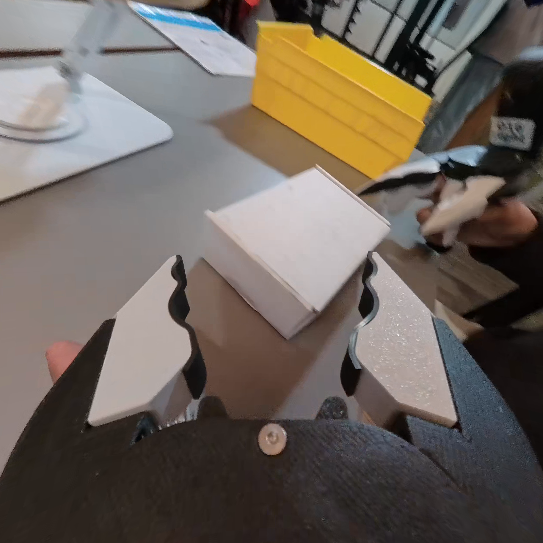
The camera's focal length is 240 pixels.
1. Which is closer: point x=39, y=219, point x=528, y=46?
Point x=39, y=219.
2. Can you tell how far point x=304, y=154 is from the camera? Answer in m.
0.390 meters.
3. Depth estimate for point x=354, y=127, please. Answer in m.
0.373 meters.
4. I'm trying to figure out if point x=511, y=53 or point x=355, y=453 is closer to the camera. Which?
Point x=355, y=453.
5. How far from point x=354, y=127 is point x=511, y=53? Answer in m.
1.796 meters.
